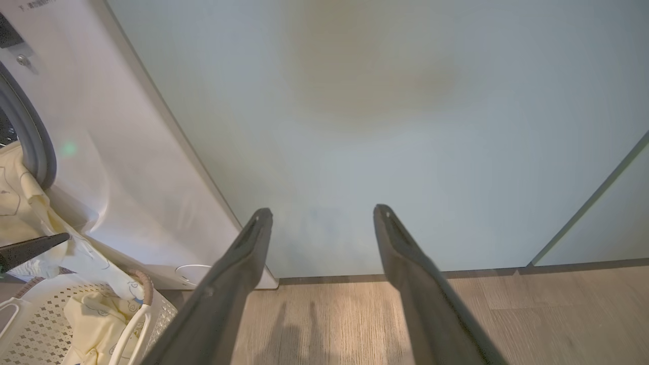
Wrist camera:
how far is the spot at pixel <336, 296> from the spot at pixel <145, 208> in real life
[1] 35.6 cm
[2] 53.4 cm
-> 1
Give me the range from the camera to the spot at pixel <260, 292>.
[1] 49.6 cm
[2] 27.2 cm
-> 1
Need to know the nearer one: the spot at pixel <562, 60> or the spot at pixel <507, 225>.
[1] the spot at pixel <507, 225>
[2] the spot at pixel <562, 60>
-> 2
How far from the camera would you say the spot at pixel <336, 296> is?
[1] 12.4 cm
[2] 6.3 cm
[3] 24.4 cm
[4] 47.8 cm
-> 4
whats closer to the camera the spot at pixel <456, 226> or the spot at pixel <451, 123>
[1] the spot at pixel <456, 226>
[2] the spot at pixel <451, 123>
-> 2
